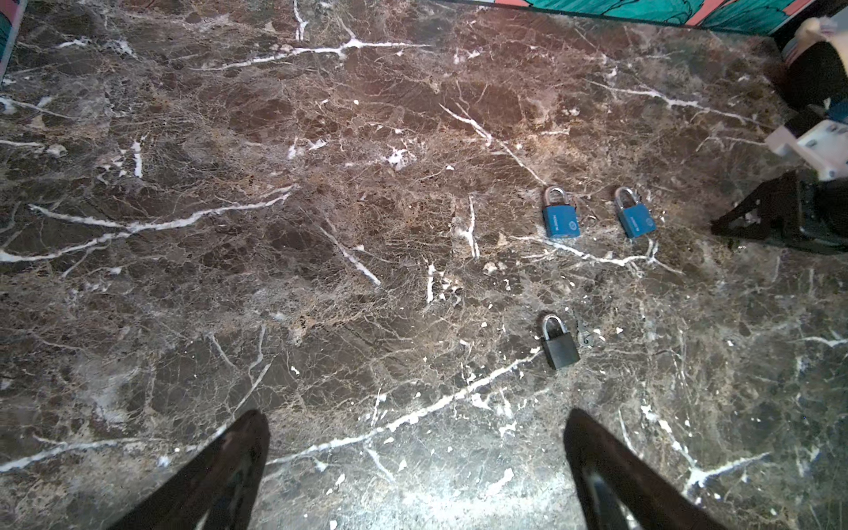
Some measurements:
Q: Forward distance along the gripper's pointing direction, fingertips to the smaller blue padlock at (561, 214)?
A: About 270 mm.
Q: To center the gripper on the smaller blue padlock at (561, 214), go left or right?
A: Right.
